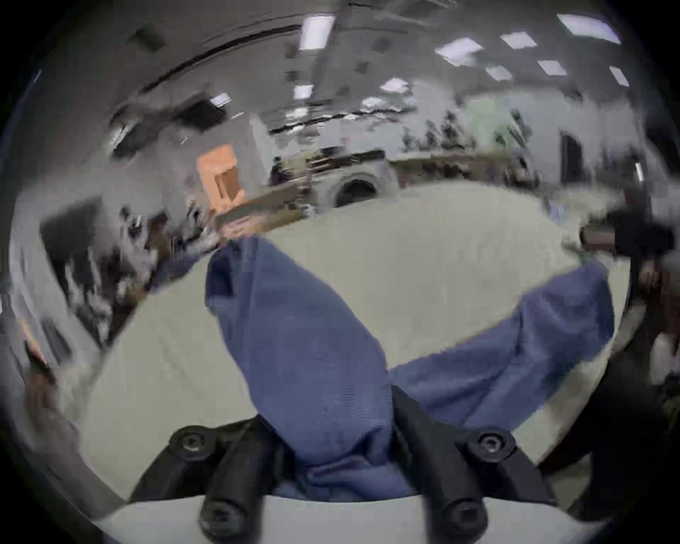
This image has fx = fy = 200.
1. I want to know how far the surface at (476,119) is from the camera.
Approximately 130.2 inches.
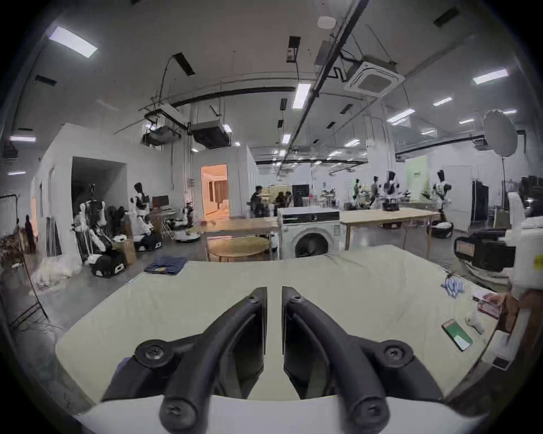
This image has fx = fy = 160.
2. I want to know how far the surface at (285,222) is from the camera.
Approximately 58.7 inches.
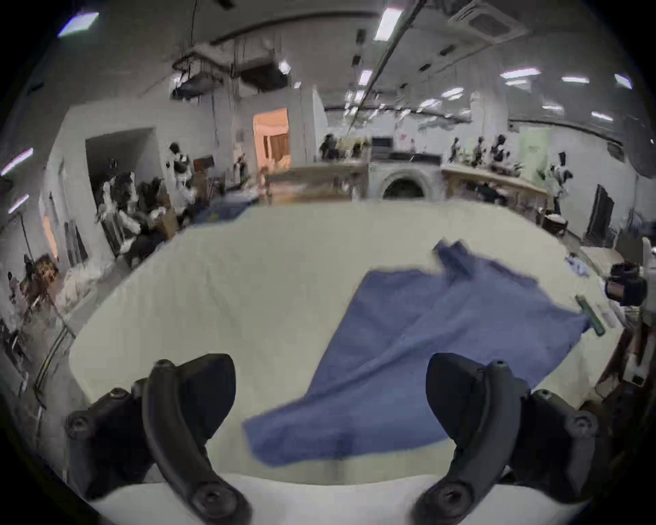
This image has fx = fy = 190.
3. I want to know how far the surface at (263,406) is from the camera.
Approximately 8.1 inches.
